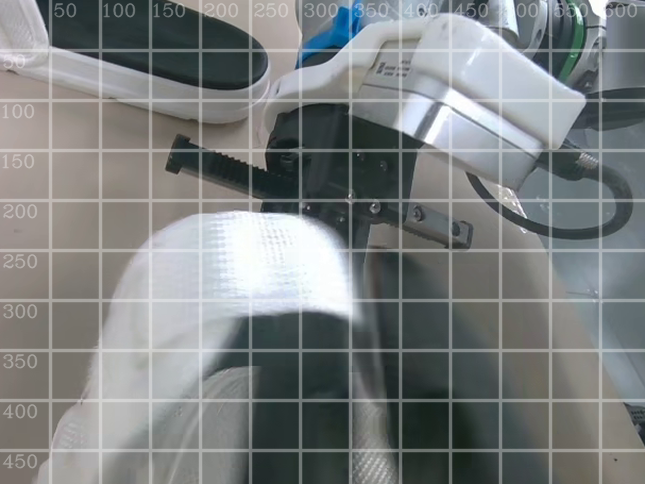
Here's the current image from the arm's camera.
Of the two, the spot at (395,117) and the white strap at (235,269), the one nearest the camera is the white strap at (235,269).
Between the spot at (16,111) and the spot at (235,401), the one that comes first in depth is the spot at (235,401).
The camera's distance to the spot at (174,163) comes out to 14 cm.
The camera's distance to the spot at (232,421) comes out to 6 cm.
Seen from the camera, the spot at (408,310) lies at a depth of 7 cm.
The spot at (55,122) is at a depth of 21 cm.
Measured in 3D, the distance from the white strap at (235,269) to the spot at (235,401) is 2 cm.
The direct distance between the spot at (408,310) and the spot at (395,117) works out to 4 cm.
